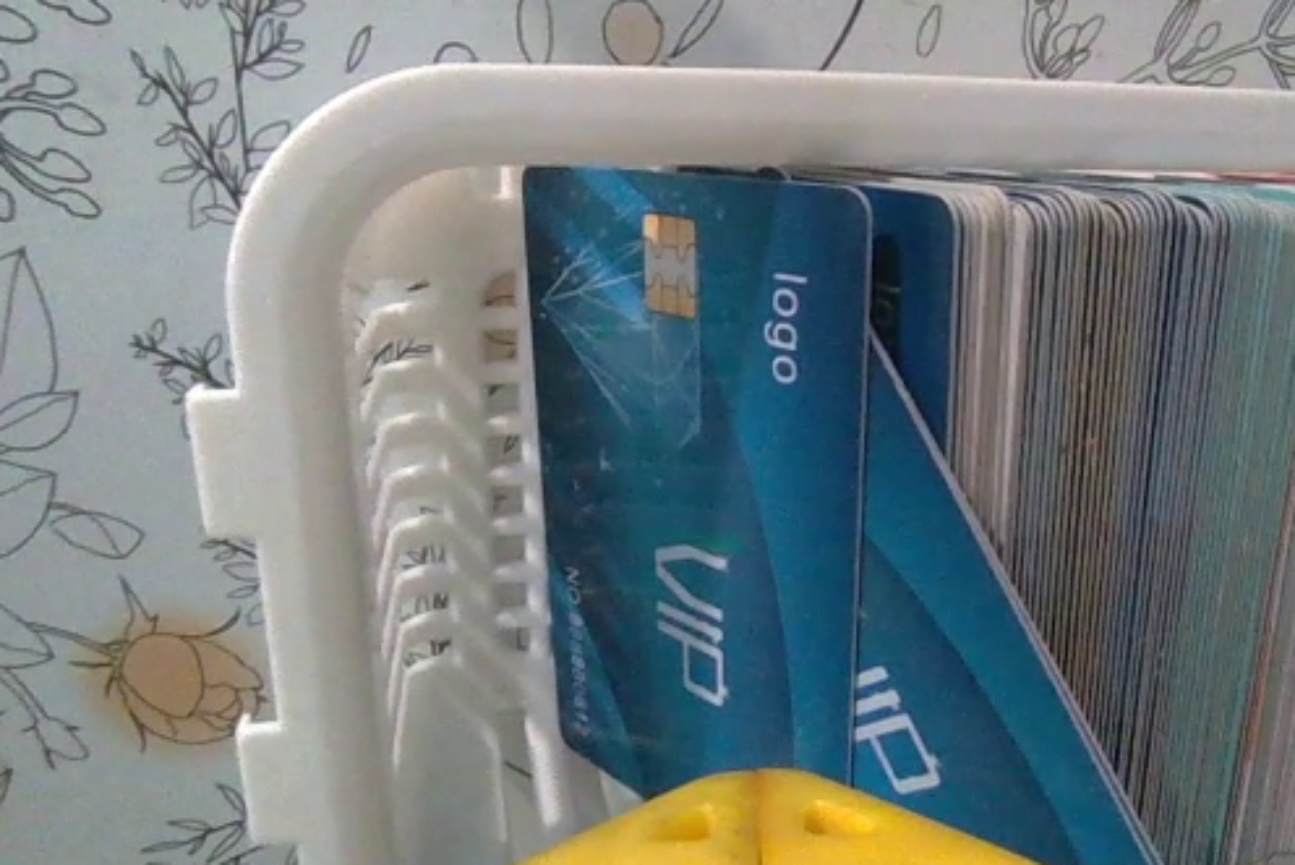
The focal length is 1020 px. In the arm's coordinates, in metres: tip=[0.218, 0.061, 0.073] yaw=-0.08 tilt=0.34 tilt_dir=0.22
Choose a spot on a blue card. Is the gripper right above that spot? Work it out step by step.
Blue card: at (972, 735)
Spot straight below the gripper: (679, 672)
Offset right in the image ≈ 0.024 m
Offset up in the image ≈ 0.002 m
Image right, in the arm's axes = (cos(yaw), sin(yaw)) = (cos(-0.08), sin(-0.08)) = (0.997, -0.080)
Image up, in the arm's axes = (-sin(yaw), cos(yaw)) = (0.080, 0.997)
Move = offset right · image right + offset up · image up = 0.024 · (0.997, -0.080) + 0.002 · (0.080, 0.997) = (0.024, 0.000) m
New position = tip + move = (0.218, 0.061) + (0.024, 0.000) = (0.242, 0.061) m
Distance to move = √(0.024² + 0.000²) = 0.024 m
Lined up (within 0.02 m)? 0.024 ≥ 0.02, so no
